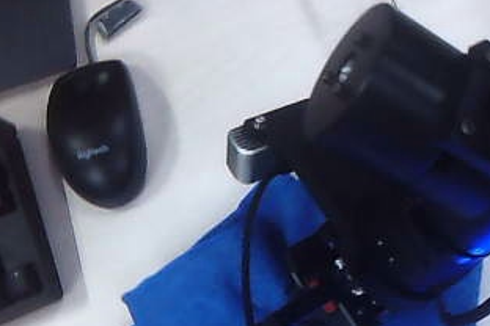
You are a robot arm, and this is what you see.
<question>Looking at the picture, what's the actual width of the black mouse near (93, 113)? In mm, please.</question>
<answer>61 millimetres.</answer>
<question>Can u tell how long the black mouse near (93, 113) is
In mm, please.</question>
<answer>104 millimetres.</answer>
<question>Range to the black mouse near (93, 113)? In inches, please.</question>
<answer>18.8 inches.</answer>
